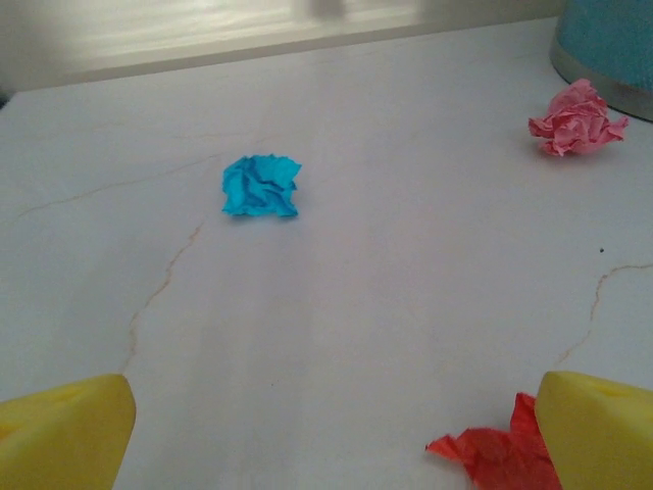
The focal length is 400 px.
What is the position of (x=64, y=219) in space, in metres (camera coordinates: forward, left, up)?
(0.250, 0.165, 0.015)

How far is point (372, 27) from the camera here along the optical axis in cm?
40.4

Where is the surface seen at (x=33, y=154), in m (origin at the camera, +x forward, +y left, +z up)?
(0.307, 0.228, 0.069)

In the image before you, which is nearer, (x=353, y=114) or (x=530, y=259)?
(x=530, y=259)

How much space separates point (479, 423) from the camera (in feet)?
0.48

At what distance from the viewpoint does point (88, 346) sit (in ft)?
0.61

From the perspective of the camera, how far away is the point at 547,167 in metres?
0.24

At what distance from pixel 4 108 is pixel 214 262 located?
1.033 ft

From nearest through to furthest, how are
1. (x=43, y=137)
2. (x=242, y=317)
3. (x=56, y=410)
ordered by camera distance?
(x=56, y=410), (x=242, y=317), (x=43, y=137)

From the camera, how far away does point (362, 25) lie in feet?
1.32

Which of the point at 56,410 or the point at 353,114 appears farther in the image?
the point at 353,114

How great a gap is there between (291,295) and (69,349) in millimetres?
106

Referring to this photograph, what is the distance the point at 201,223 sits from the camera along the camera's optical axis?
0.774 ft

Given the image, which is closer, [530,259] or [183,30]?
[530,259]

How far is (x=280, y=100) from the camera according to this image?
1.068 feet

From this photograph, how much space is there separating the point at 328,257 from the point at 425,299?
5.4 centimetres

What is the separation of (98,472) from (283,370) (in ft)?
0.30

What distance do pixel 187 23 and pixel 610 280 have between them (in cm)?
41.0

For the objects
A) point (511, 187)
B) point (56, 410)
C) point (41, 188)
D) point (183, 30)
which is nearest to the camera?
point (56, 410)

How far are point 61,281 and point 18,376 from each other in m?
0.05

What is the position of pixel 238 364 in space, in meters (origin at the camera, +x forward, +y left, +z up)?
(0.173, 0.038, -0.052)

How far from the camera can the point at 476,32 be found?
378 millimetres

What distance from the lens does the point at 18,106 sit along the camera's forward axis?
0.37 metres
